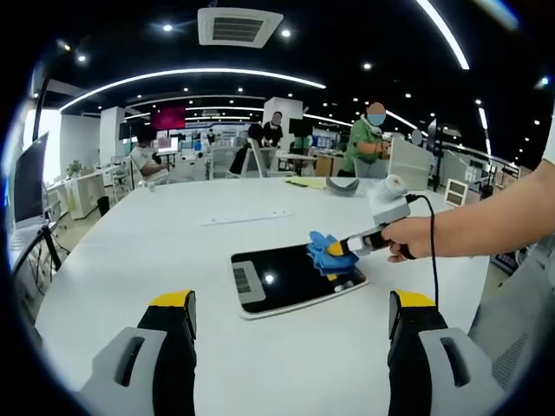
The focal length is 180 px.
**If I'm looking through this camera, how far away is point (280,96)? (in metres) A rough figure will do. Just the number.**
5.3

**If I'm looking through this camera, how far away is point (386,321)? (in metres) A rough figure will do. Just the number.**
0.2

**If I'm looking through this camera, how far away is point (213,113)? (in metres) A rough figure will do. Just the number.**
5.5

